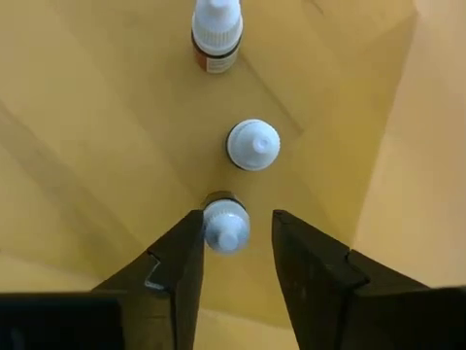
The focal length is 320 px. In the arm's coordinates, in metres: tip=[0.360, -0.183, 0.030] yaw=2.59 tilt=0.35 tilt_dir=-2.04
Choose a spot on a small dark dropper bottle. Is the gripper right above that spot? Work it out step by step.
Small dark dropper bottle: at (224, 224)
Spot straight below the gripper: (244, 227)
Gap right in the image ≈ -0.007 m
Gap up in the image ≈ 0.002 m
Image right, in the arm's axes = (cos(yaw), sin(yaw)) = (cos(2.59), sin(2.59)) = (-0.852, 0.524)
Image up, in the arm's axes = (-sin(yaw), cos(yaw)) = (-0.524, -0.852)
Move = gap right × image right + gap up × image up = -0.007 × (-0.852, 0.524) + 0.002 × (-0.524, -0.852) = (0.005, -0.005) m
Target = tip + move = (0.360, -0.183) + (0.005, -0.005) = (0.365, -0.188) m
Distance to move = √(0.005² + (-0.005)²) = 0.007 m
Lined up (within 0.02 m)? 0.007 < 0.02, so yes
